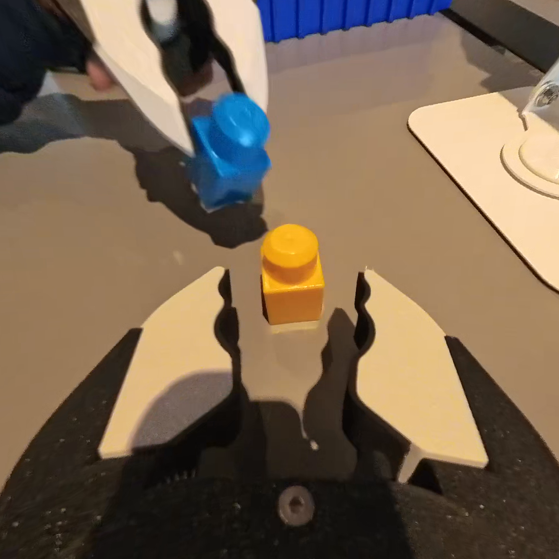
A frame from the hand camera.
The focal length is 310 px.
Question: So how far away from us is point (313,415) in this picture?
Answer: 156 mm

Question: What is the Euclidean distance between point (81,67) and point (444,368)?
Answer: 473 mm

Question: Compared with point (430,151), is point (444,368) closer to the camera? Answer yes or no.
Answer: Yes

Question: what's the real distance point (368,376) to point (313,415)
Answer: 92 mm

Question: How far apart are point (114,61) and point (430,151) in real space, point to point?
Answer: 237 mm

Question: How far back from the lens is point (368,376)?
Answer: 76 mm

